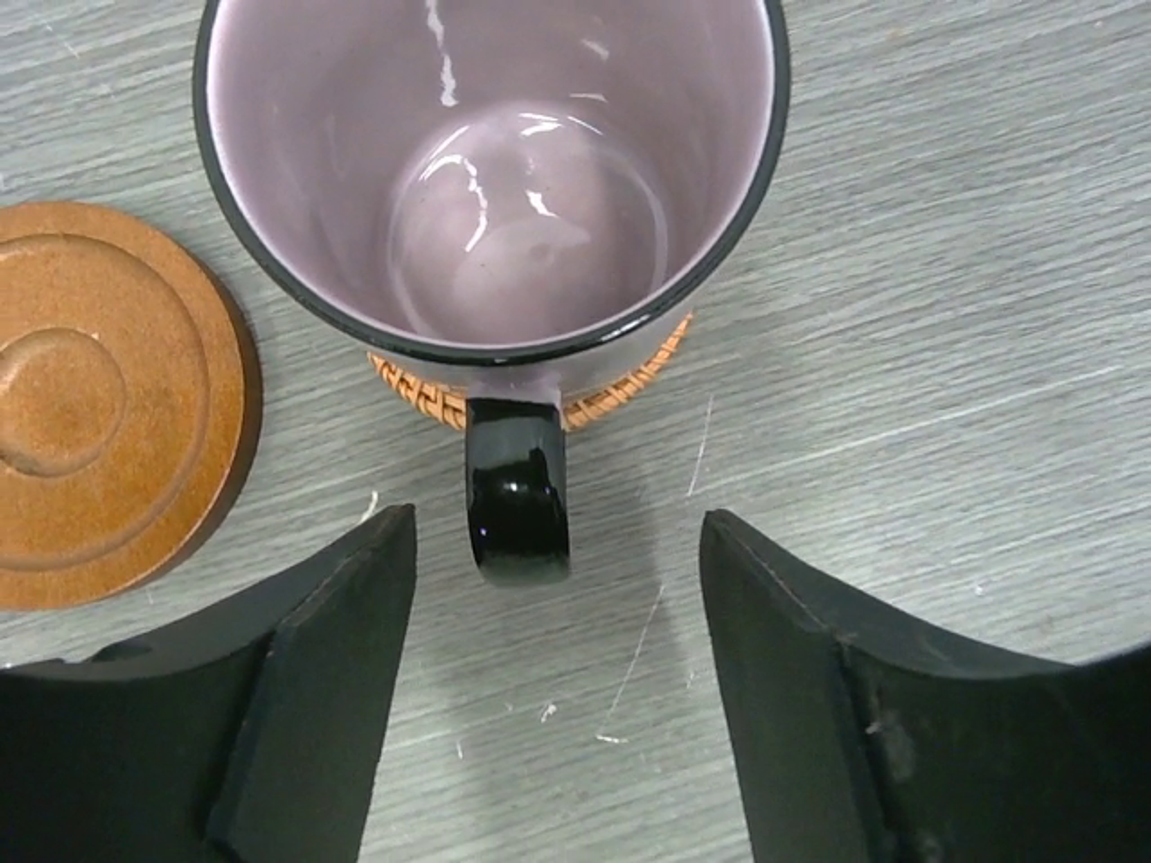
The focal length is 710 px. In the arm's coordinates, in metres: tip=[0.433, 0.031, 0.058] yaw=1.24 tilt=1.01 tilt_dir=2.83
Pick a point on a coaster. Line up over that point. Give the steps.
Coaster: at (130, 369)
Going straight down, the gripper lands at: (555, 524)
Offset right in the picture ≈ -0.115 m
Offset up in the picture ≈ 0.042 m
Picture right, in the arm's axes = (cos(yaw), sin(yaw)) = (cos(1.24), sin(1.24)) = (0.325, 0.946)
Picture up, in the arm's axes = (-sin(yaw), cos(yaw)) = (-0.946, 0.325)
Move = offset right × picture right + offset up × picture up = -0.115 × (0.325, 0.946) + 0.042 × (-0.946, 0.325) = (-0.077, -0.095) m
Goal = tip + move = (0.433, 0.031) + (-0.077, -0.095) = (0.356, -0.064) m
Length of the move = √((-0.077)² + (-0.095)²) = 0.122 m
Already lined up (within 0.02 m)? 0.122 ≥ 0.02, so no
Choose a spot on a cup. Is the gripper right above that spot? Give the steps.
Cup: at (500, 189)
Going straight down, the gripper lands at: (555, 524)
Offset right in the picture ≈ -0.016 m
Offset up in the picture ≈ 0.089 m
Picture right, in the arm's axes = (cos(yaw), sin(yaw)) = (cos(1.24), sin(1.24)) = (0.325, 0.946)
Picture up, in the arm's axes = (-sin(yaw), cos(yaw)) = (-0.946, 0.325)
Move = offset right × picture right + offset up × picture up = -0.016 × (0.325, 0.946) + 0.089 × (-0.946, 0.325) = (-0.089, 0.014) m
Goal = tip + move = (0.433, 0.031) + (-0.089, 0.014) = (0.344, 0.045) m
Length of the move = √((-0.089)² + 0.014²) = 0.090 m
Lined up (within 0.02 m)? 0.090 ≥ 0.02, so no
